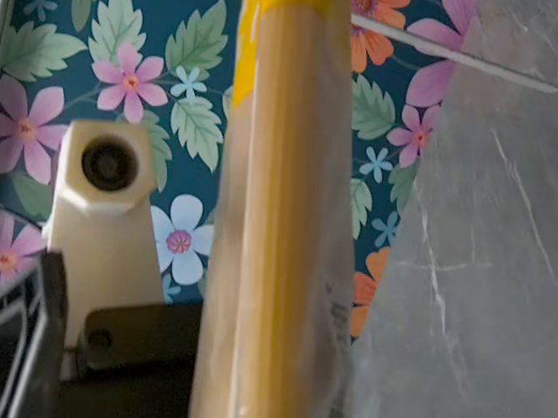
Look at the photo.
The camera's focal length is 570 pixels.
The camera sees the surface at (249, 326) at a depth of 9.1 cm.
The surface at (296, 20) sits 10.2 cm from the camera.
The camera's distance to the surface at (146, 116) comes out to 53.4 cm.
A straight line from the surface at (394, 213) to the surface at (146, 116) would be 26.7 cm long.
